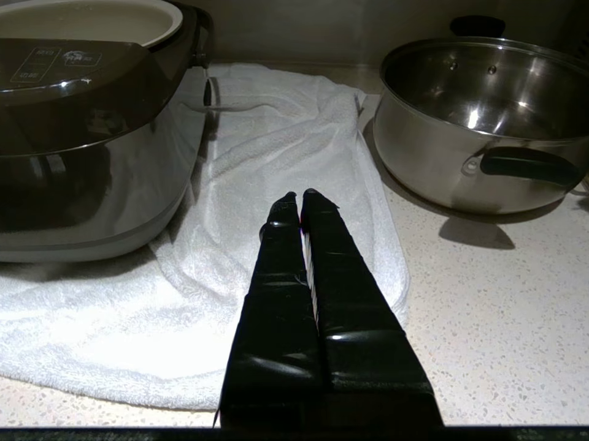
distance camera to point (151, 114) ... 11.5 inches
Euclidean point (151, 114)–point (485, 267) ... 13.9 inches
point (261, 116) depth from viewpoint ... 22.0 inches
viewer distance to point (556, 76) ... 20.3 inches
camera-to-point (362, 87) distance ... 25.2 inches
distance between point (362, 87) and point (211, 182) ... 12.6 inches
